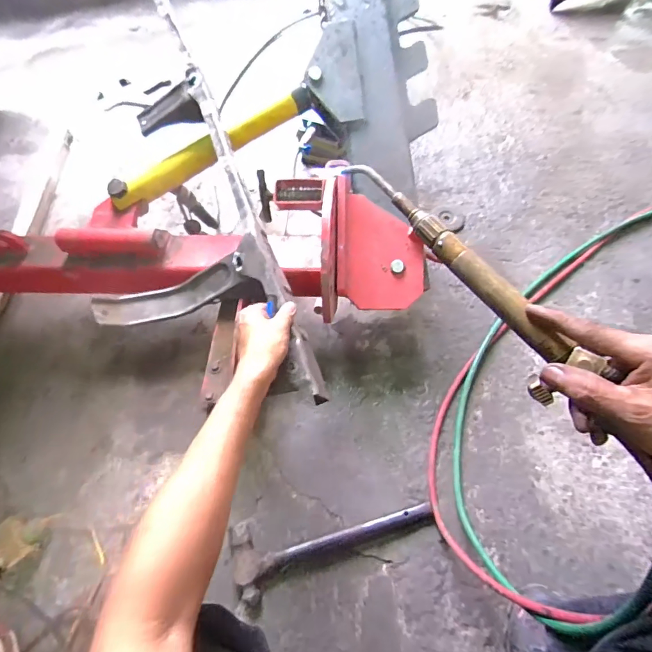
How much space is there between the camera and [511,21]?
4.685 ft

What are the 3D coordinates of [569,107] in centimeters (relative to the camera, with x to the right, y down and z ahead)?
(76.8, -68.7, 120.8)

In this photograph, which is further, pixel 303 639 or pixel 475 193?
pixel 475 193

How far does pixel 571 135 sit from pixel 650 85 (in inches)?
15.31

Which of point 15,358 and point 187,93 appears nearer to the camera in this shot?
point 187,93

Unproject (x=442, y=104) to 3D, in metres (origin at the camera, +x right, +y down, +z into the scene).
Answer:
(0.361, -0.684, 1.185)

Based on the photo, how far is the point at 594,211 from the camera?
99.5 cm

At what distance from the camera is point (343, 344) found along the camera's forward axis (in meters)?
0.85

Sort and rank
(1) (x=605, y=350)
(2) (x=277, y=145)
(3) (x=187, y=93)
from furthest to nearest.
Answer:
(2) (x=277, y=145) > (3) (x=187, y=93) > (1) (x=605, y=350)

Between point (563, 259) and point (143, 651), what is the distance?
3.425 ft

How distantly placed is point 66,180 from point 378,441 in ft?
3.96

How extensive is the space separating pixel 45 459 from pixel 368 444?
67.0 centimetres

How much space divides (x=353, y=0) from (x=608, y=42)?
46.06 inches

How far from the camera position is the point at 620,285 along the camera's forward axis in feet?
2.85

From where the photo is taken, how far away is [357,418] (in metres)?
0.78

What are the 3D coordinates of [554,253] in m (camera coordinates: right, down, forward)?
(0.561, -0.177, 0.943)

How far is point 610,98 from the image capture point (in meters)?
1.22

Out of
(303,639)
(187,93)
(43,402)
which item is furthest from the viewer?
(43,402)

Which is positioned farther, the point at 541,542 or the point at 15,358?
the point at 15,358

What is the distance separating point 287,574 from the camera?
2.186 feet

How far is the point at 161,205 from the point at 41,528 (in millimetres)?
800

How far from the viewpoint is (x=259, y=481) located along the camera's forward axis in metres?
0.74

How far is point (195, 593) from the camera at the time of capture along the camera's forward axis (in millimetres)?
321
